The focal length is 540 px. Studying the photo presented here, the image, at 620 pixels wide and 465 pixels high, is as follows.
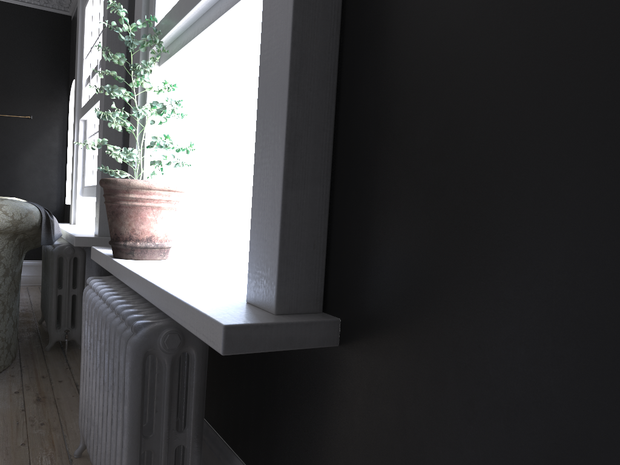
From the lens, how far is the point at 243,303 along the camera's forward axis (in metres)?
1.42

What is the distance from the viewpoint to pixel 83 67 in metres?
4.94

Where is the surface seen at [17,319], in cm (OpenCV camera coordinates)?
(-207, 54, 380)

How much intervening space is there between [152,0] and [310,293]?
196 centimetres

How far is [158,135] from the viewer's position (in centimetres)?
269

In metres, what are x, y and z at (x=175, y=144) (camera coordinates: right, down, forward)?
(-0.71, -0.52, 2.82)

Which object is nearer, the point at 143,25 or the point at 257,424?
the point at 257,424

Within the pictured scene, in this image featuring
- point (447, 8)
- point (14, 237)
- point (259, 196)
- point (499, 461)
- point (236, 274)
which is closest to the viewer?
point (499, 461)

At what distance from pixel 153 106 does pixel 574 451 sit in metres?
2.14

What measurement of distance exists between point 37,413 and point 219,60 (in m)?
2.13

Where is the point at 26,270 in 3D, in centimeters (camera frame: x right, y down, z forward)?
(-366, 35, 694)

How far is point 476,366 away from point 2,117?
7308 millimetres

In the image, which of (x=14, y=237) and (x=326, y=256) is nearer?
(x=326, y=256)

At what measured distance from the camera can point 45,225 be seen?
139 inches

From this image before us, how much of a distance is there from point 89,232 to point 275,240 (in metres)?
3.16

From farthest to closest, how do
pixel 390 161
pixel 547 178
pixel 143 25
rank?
pixel 143 25, pixel 390 161, pixel 547 178

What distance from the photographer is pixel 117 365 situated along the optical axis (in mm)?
1698

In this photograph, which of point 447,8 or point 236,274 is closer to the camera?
point 447,8

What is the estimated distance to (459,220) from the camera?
37.8 inches

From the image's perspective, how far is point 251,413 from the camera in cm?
172

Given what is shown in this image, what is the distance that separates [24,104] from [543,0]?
7306 mm

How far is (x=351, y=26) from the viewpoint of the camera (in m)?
1.28

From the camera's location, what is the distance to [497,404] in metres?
0.88
